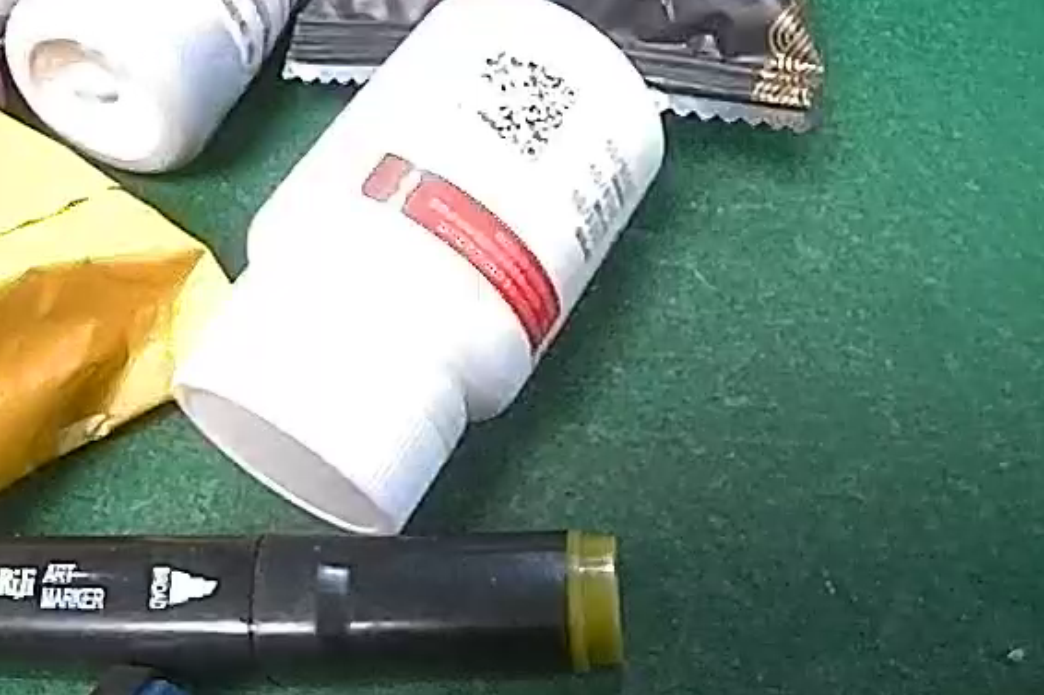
1. After a quarter turn clockwise, is the black marker @ (220, 600) below or above the white bottle @ (441, 240)? Answer in JSON.
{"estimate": "above"}
2. Which way should the camera pan to push the black marker @ (220, 600) further from the centre of the view, right or left? Answer in JSON.
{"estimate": "right"}
3. Reading the image line by line, starting at the top like a page of text, which of the black marker @ (220, 600) or the white bottle @ (441, 240) comes earlier? Answer in JSON.
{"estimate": "the white bottle"}
